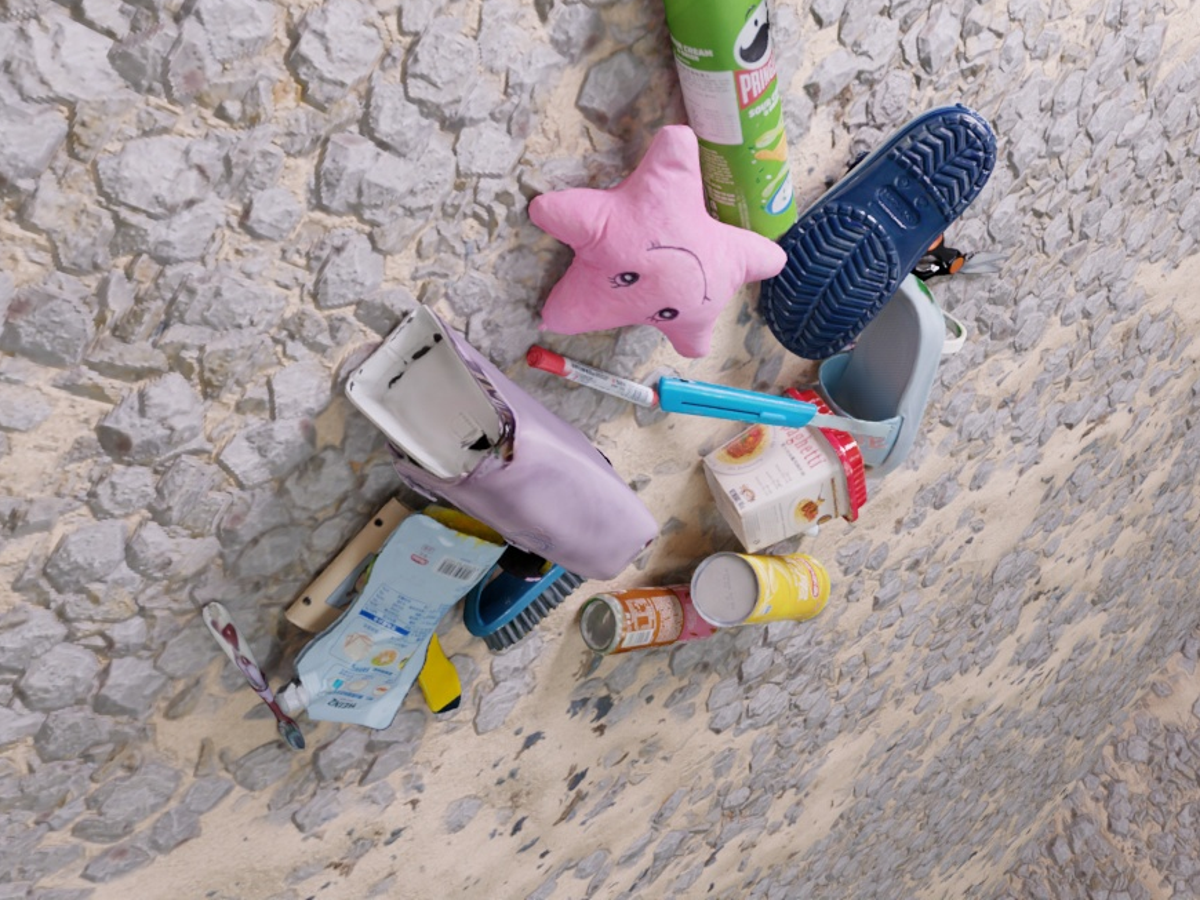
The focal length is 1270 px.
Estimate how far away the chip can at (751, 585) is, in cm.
124.8
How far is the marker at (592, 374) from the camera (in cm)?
99.3
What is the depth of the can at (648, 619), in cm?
119.6
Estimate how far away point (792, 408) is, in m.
1.088
